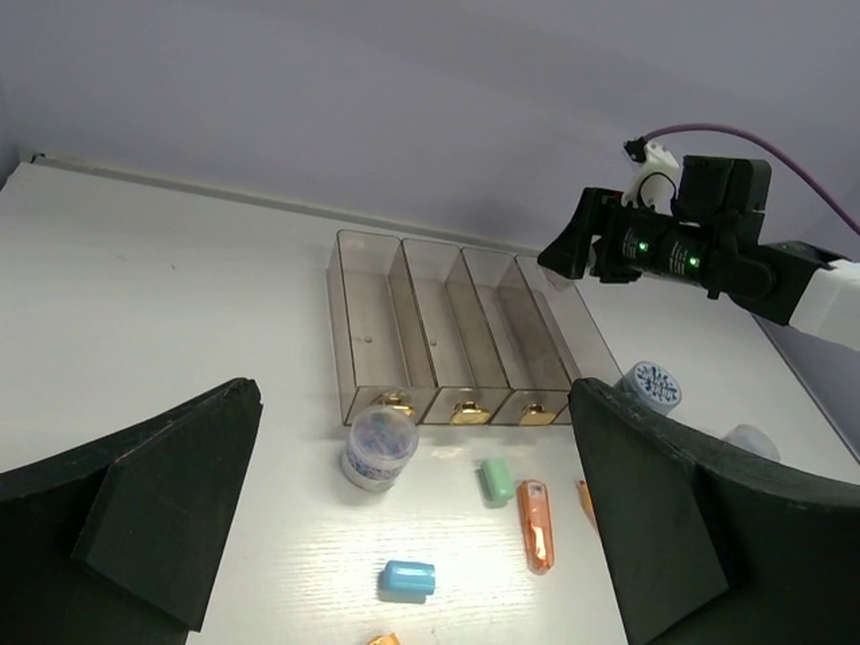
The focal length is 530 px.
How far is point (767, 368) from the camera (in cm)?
81.9
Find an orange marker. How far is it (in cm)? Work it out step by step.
Position in the image: (532, 493)
Edge pixels: (531, 479), (542, 571)
Size in the image = √((542 - 531)² + (571 - 479)²) = 93 px
True size ≈ 8.3 cm
Distance from the camera = focal length × true size / size in the image = 530 × 8.3 / 93 = 47.3 cm
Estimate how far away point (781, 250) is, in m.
0.422
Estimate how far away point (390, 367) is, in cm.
57.0
